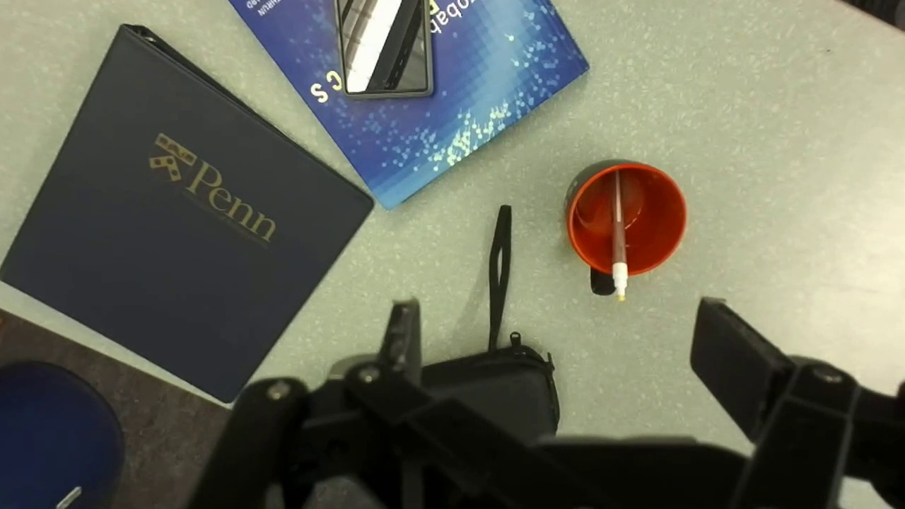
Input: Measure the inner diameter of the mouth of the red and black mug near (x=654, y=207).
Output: about 3.3 in
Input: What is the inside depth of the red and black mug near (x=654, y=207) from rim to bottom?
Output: about 2.9 in
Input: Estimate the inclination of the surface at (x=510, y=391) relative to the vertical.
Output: about 87°
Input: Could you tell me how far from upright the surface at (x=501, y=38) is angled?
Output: about 89°
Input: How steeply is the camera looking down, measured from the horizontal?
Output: about 72°
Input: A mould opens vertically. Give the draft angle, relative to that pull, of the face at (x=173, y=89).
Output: about 83°
